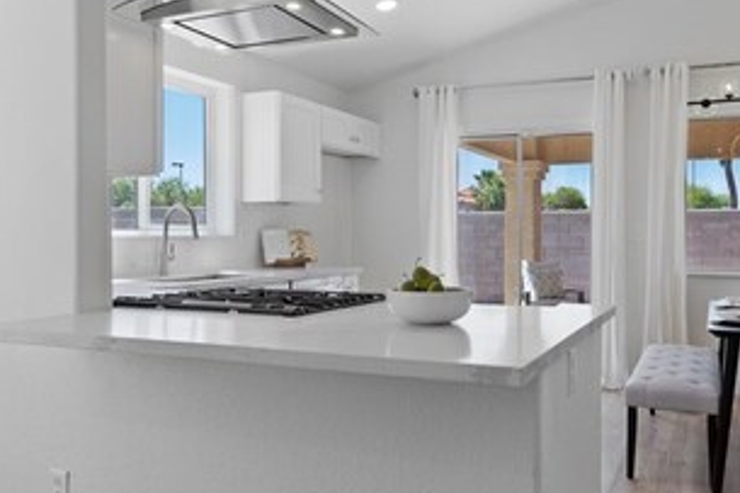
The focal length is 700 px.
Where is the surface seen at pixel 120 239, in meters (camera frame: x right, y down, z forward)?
(-1.36, -0.04, 4.03)

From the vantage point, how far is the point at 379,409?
171cm

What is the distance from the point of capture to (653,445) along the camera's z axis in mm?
3695

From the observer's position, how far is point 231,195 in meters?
4.78

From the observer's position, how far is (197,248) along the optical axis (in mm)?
4492

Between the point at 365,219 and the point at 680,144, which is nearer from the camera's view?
the point at 680,144

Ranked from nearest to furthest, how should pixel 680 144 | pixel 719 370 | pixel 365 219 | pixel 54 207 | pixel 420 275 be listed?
pixel 420 275 < pixel 54 207 < pixel 719 370 < pixel 680 144 < pixel 365 219

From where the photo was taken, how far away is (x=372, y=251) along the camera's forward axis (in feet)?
19.7

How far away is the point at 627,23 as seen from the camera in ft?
16.6

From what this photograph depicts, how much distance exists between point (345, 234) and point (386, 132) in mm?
937

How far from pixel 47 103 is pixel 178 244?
7.06 ft

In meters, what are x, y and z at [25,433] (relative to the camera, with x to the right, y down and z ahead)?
(-1.07, 0.59, 2.34)

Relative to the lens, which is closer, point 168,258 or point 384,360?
point 384,360

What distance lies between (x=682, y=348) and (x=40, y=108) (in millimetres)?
3428

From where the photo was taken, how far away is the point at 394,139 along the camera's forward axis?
589 centimetres

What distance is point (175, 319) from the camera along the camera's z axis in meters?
1.99

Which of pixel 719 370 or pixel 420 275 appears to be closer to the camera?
pixel 420 275

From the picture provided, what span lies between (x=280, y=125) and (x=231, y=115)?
0.34 metres

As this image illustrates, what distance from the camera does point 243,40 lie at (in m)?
2.46

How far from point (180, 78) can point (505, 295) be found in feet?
9.81

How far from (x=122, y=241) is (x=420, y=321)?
268 cm

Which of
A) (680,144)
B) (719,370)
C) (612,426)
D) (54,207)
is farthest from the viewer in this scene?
(680,144)

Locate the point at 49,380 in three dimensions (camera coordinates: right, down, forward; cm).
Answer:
(-97, 41, 228)
